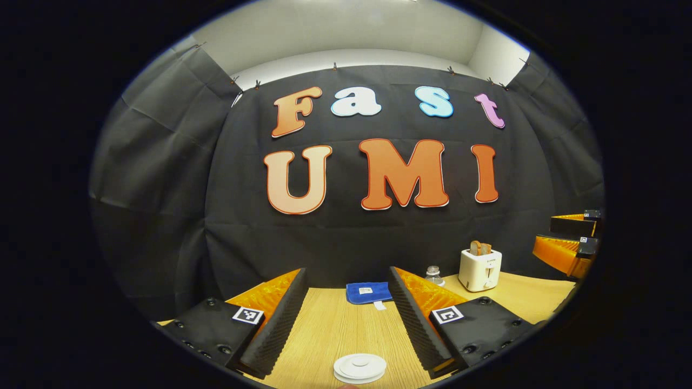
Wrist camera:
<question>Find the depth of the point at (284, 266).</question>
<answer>~68.5 cm</answer>
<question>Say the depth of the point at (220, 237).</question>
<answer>~64.9 cm</answer>
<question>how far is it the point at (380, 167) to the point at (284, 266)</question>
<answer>~63.6 cm</answer>
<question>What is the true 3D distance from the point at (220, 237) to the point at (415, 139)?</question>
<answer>~103.6 cm</answer>
